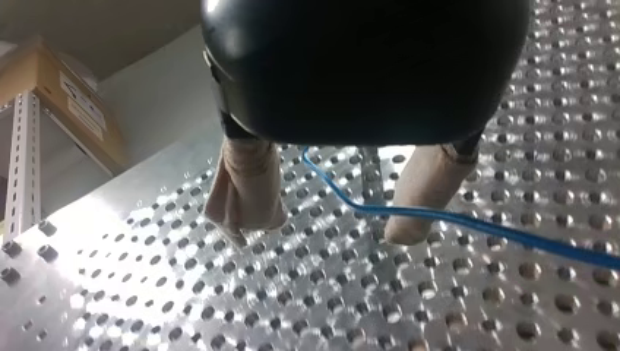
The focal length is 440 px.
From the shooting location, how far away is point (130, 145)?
5.763ft

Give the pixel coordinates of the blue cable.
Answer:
(454, 221)

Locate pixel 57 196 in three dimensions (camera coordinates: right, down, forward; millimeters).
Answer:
(-815, 23, 1413)

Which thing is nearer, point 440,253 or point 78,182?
point 440,253

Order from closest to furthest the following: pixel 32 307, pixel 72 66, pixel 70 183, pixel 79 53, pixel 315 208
pixel 315 208 → pixel 32 307 → pixel 70 183 → pixel 72 66 → pixel 79 53

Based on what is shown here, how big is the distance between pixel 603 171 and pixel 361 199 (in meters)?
0.121

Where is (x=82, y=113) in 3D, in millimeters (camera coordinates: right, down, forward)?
(-798, -261, 1532)

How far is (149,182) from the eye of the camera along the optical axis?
0.340 metres

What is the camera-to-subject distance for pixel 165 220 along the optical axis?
0.304 meters

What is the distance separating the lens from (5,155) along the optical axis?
1.310 m

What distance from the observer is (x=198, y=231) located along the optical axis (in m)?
0.286

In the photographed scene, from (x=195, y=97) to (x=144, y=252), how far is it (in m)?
1.678

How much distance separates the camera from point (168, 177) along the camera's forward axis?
1.103 ft

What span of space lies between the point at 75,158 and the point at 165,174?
1295 mm

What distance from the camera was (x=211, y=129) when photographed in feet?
1.181

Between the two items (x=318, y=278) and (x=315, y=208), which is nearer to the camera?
(x=318, y=278)

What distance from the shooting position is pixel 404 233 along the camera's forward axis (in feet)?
0.498

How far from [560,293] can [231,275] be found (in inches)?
6.47
